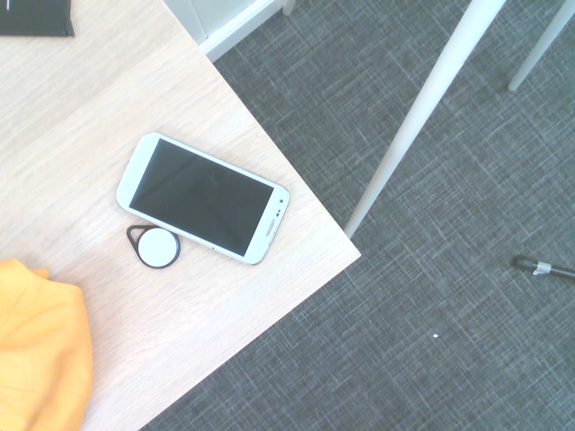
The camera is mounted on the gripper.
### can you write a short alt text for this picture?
items on the corner of a light wooden table, seen from above over a dark grey carpet.

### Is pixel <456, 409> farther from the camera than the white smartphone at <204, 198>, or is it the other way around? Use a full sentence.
Comparing pixel <456, 409> with the white smartphone at <204, 198>, the object at greater depth is pixel <456, 409>.

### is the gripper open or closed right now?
can't tell, it's not in view

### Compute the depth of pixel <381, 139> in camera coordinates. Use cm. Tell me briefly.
The image puts pixel <381, 139> at a depth of 116.1cm.

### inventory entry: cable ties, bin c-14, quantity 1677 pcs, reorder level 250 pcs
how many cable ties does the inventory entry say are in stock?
the entry lists 1677 pcs of cable ties.

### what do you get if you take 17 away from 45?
45 minus 17 is 28.

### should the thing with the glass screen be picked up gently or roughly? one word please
gently

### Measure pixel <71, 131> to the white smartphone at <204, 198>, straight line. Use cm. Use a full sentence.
In the real scene, pixel <71, 131> and the white smartphone at <204, 198> are separated by 12.1cm, point to point.

